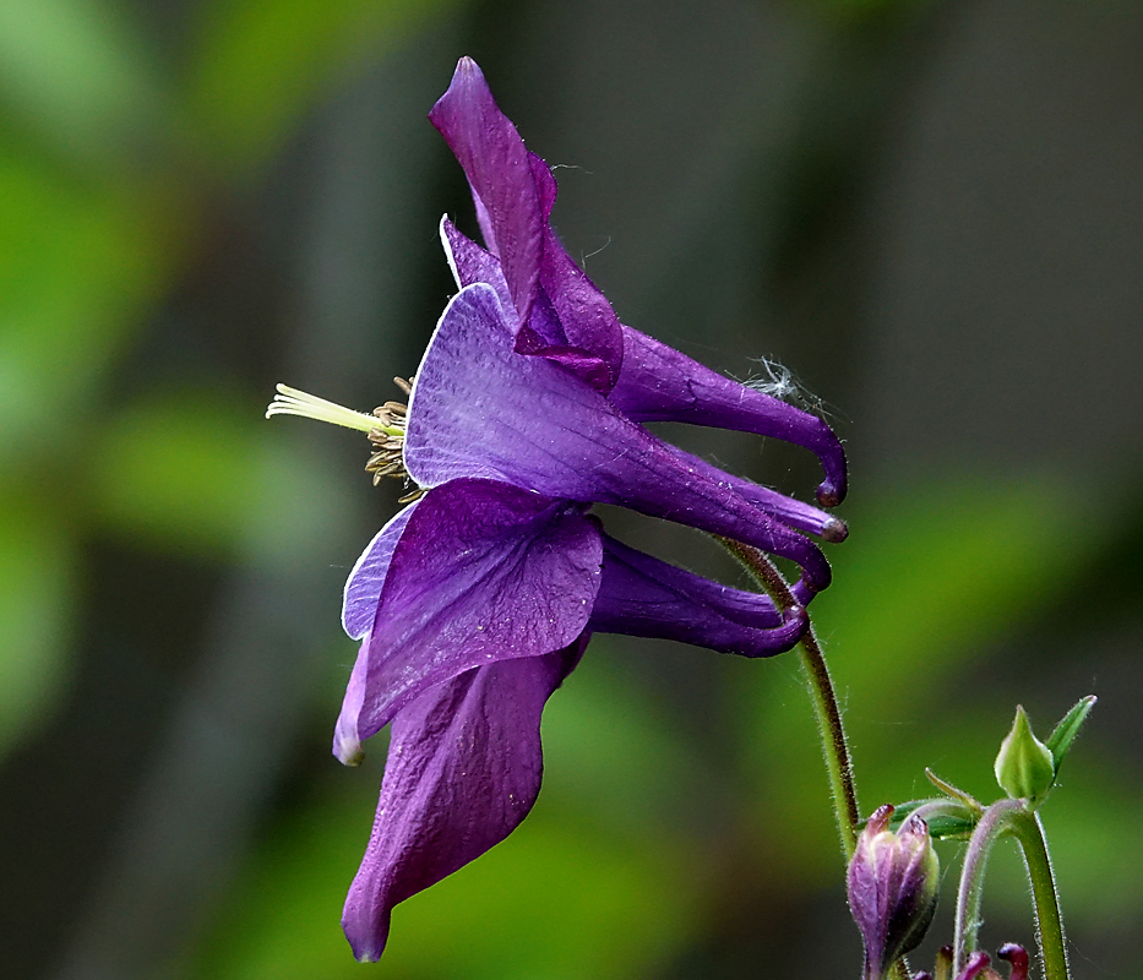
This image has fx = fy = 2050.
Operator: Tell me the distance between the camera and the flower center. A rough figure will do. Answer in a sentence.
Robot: The flower center is at a depth of 13 cm.
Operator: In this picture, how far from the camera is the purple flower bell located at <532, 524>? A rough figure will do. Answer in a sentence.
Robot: The distance from the camera to the purple flower bell located at <532, 524> is 12 cm.
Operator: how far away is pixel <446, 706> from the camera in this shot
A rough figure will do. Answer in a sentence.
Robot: Looking through the camera, pixel <446, 706> is about 12 cm away.
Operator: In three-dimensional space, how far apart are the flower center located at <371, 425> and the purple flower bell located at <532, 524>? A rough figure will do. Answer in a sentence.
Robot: The direct distance between the flower center located at <371, 425> and the purple flower bell located at <532, 524> works out to 2 cm.
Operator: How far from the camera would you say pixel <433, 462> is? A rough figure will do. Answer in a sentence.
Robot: The photo places pixel <433, 462> at a depth of 11 cm.
